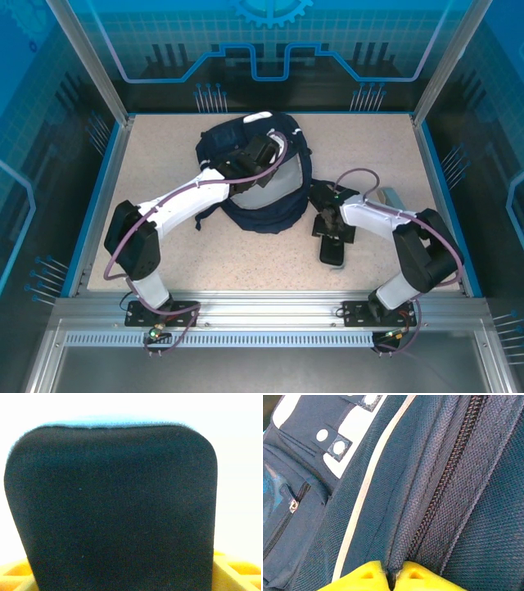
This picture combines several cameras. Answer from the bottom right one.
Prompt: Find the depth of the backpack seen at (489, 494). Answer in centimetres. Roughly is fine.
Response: about 9 centimetres

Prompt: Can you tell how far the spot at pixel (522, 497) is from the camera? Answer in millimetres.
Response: about 82 millimetres

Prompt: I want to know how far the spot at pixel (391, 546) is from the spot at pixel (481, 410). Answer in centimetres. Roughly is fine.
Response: about 6 centimetres

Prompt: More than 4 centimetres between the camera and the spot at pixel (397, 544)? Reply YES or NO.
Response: YES

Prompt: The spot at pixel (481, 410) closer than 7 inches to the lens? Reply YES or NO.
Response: YES

